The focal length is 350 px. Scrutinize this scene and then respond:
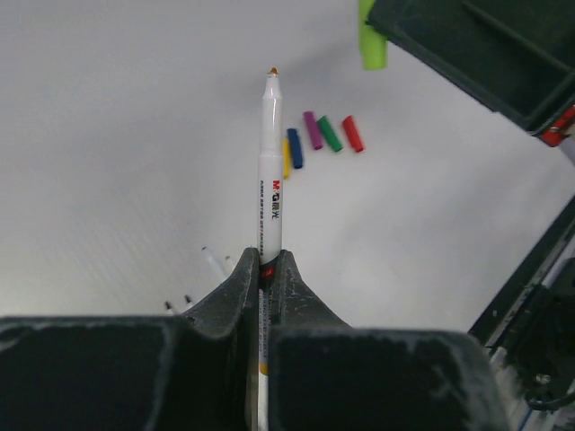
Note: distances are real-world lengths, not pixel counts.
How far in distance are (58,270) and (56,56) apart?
0.625 ft

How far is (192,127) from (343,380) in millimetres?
324

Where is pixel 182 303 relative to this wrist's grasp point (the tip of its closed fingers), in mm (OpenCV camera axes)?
(-81, 47, 122)

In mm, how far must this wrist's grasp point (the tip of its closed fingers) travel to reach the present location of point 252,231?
166

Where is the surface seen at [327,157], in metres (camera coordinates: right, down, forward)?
(0.043, -0.063, 0.370)

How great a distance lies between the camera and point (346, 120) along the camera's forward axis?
389mm

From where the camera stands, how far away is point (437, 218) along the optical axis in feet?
1.303

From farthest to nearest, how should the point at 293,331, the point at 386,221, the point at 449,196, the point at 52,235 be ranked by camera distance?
the point at 449,196, the point at 386,221, the point at 52,235, the point at 293,331

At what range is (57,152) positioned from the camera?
0.905 feet

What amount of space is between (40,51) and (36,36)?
16 mm

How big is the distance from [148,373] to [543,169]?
0.619 m

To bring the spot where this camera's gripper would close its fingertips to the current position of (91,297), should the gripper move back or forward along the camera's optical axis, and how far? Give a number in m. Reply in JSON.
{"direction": "forward", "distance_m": 0.101}

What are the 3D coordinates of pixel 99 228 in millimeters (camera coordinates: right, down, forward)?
(-144, 8, 268)

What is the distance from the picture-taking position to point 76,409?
30 millimetres

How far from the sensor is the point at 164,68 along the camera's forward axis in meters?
0.337

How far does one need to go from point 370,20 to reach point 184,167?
0.685ft

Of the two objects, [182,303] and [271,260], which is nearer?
[271,260]

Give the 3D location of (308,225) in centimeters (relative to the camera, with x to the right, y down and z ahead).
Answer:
(2.1, 0.7, 33.4)

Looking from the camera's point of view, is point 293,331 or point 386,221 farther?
point 386,221

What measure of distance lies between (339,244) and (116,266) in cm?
19.4

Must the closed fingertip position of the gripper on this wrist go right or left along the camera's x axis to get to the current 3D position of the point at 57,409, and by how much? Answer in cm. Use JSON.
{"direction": "left", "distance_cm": 2.1}

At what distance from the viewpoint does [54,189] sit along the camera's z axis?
26.6 centimetres

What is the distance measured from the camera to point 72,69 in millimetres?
304

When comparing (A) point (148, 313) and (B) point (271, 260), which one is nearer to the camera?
(B) point (271, 260)

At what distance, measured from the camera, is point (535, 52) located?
0.137m

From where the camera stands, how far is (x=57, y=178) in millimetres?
269

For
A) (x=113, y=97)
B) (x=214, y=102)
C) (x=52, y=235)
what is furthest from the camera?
(x=214, y=102)
